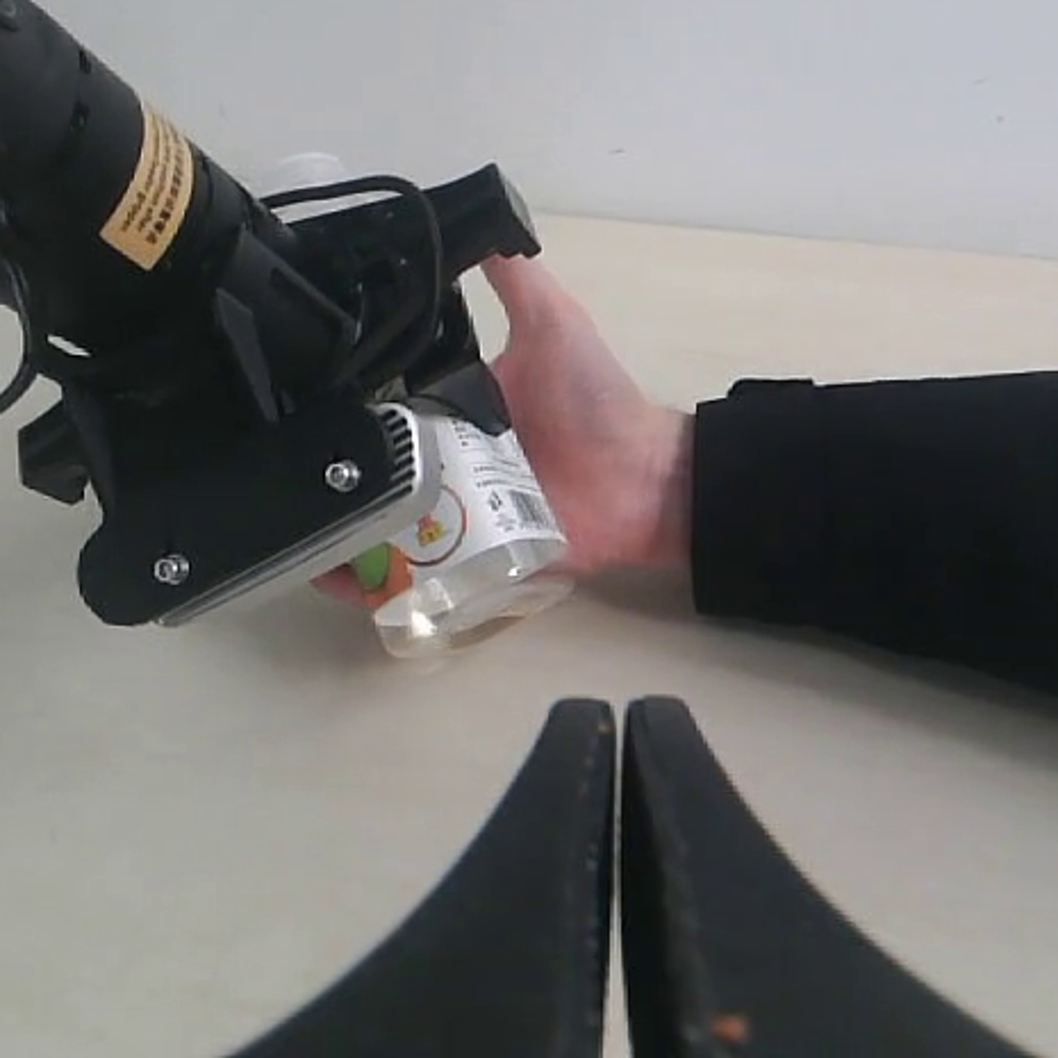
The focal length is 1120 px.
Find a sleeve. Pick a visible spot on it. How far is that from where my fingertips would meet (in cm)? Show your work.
Where the fingertips would meet: pixel (628, 783), depth: about 12.0 cm
Sleeve: pixel (1027, 524), depth: about 35.6 cm
Forward = object depth - fingertip depth = 35.6 - 12.0 = 23.6 cm
Right of the fingertips: about 12.9 cm
Down from the fingertips: about -1.6 cm
Total distance = sqrt(forward^2 + right^2 + down^2) = sqrt(23.6^2 + 12.9^2 + (-1.6)^2) = 26.9 cm
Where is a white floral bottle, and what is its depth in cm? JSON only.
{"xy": [469, 538], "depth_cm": 31.6}
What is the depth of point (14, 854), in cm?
35.4
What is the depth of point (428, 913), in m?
0.077
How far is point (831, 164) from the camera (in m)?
0.649
